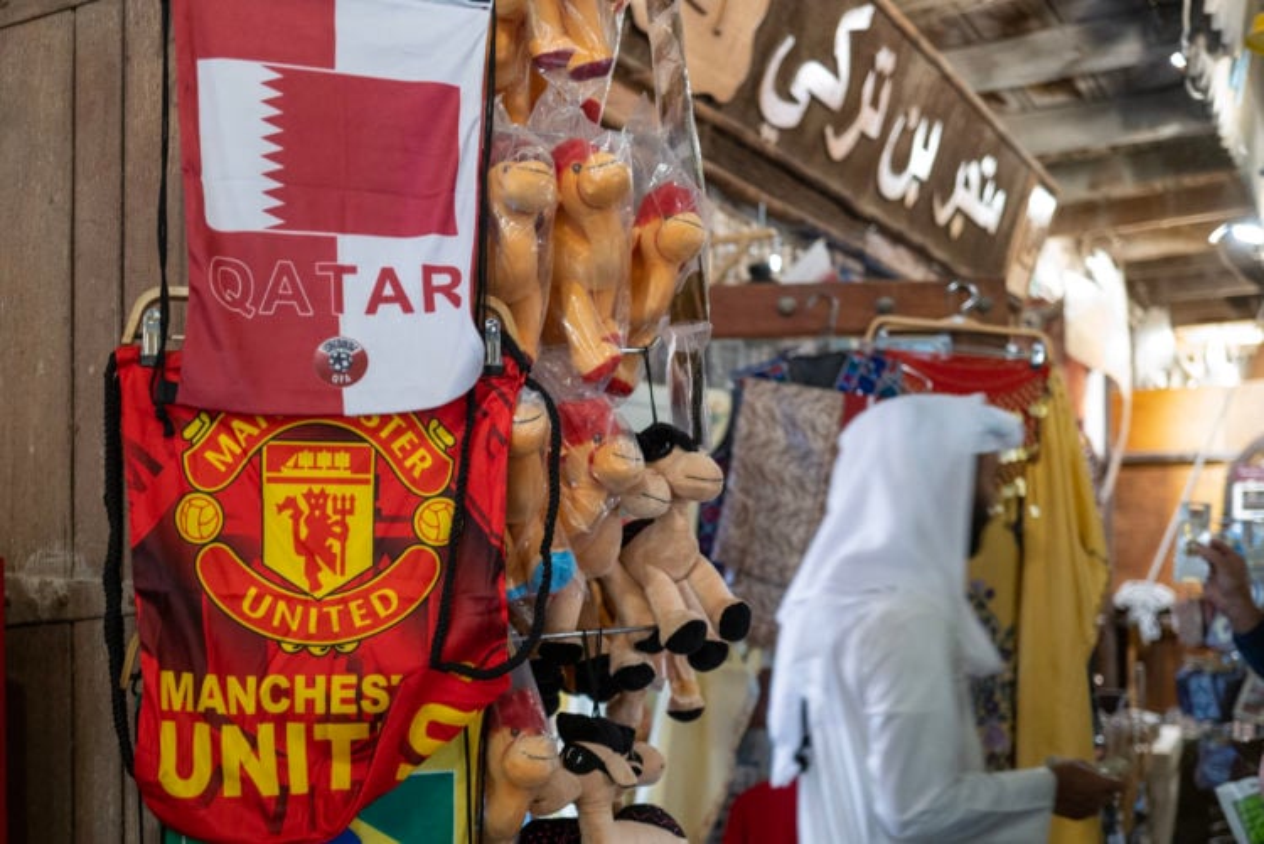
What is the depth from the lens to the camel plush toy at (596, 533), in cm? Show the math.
Opposite edges: (613, 406), (609, 672)
Actual span parallel to the image plane ≈ 28.0 cm
Apparent span = √((613 − 609)² + (672 − 406)²) = 266 px
Focal length ≈ 1240 px
Depth = focal length × actual span ÷ apparent span = 1240 × 28.0 ÷ 266 = 130.5 cm
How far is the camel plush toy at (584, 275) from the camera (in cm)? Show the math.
Opposite edges: (596, 143), (585, 383)
Actual span parallel to the image plane ≈ 25.3 cm
Apparent span = √((596 − 585)² + (383 − 143)²) = 240 px
Depth = focal length × actual span ÷ apparent span = 1240 × 25.3 ÷ 240 = 130.7 cm
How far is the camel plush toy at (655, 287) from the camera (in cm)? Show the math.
Opposite edges: (664, 180), (631, 392)
Actual span parallel to the image plane ≈ 24.0 cm
Apparent span = √((664 − 631)² + (392 − 180)²) = 215 px
Depth = focal length × actual span ÷ apparent span = 1240 × 24.0 ÷ 215 = 138.4 cm
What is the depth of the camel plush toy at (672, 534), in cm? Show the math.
Opposite edges: (652, 424), (697, 654)
Actual span parallel to the image plane ≈ 26.7 cm
Apparent span = √((697 − 652)² + (654 − 424)²) = 234 px
Depth = focal length × actual span ÷ apparent span = 1240 × 26.7 ÷ 234 = 141.5 cm
